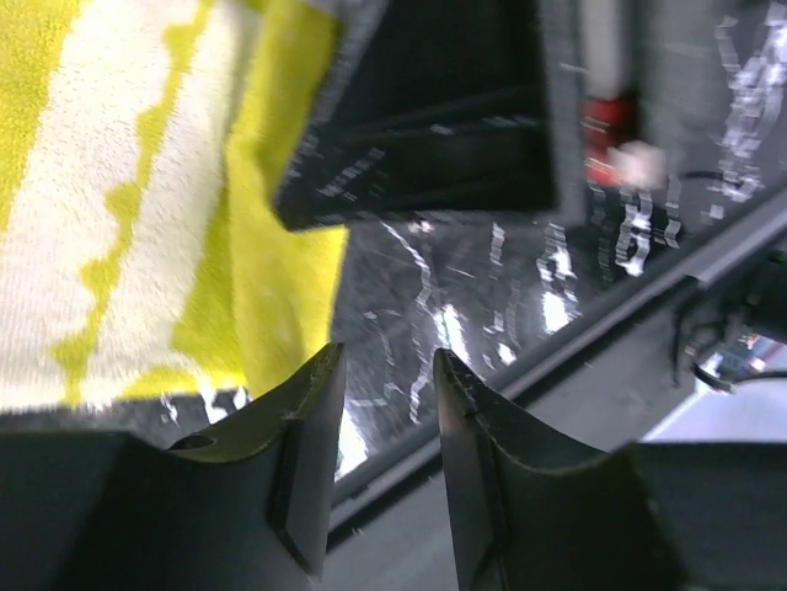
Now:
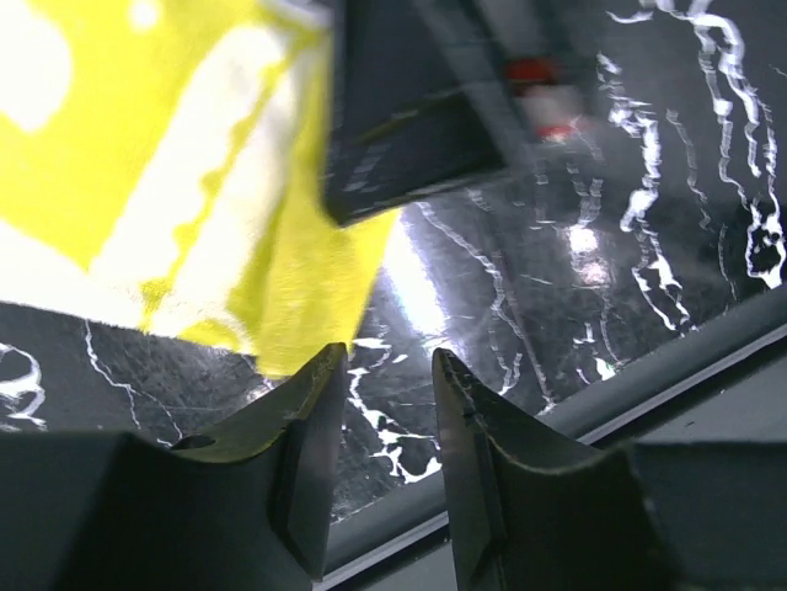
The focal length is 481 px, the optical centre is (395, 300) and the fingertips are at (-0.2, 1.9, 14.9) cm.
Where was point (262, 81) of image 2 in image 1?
[173, 48]
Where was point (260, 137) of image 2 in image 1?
[181, 129]
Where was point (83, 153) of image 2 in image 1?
out of view
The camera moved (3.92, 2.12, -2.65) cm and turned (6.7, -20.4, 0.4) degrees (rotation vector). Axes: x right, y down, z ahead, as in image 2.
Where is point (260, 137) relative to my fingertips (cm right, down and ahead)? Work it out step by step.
Match in image 1: (181, 129)
Lens distortion: small
With the camera's turn undone = (181, 129) rotated by (-6.7, 20.4, -0.4) degrees = (368, 203)
Parallax in x = 368 − 260 = 108 px
Pixels from centre = 368 − 395 = -27 px
Depth = (focal length × move right − pixels from centre × move ahead) / parallax = (481 × 3.92 − (-27) × (-2.65)) / 108 = (1885.52 − 71.55) / 108 = 1813.97 / 108 = 16.8 cm
Right of the camera = (x − centre x) × depth / focal length = (260 − 395) × 16.8 / 481 = -4.7 cm
Down from the camera = (y − centre y) × depth / focal length = (137 − 300) × 16.8 / 481 = -5.7 cm
From the fingertips = (right, down, depth) − fingertips = (-4.7, -5.7, 16.8) − (-0.2, 1.9, 14.9) = (-4.5, -7.6, 1.9) cm
Would the fingertips close on that exact spot? no
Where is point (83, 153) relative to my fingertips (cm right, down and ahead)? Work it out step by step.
Match in image 1: out of view, so can't triangulate
Estimated depth ≈ 16.3 cm
Right of the camera = (x − centre x) × depth / focal length = (83 − 395) × 16.3 / 481 = -10.6 cm
Down from the camera = (y − centre y) × depth / focal length = (153 − 300) × 16.3 / 481 = -5.0 cm
From the fingertips = (right, down, depth) − fingertips = (-10.6, -5.0, 16.3) − (-0.2, 1.9, 14.9) = (-10.4, -6.9, 1.4) cm
Would the fingertips close on that exact spot? no
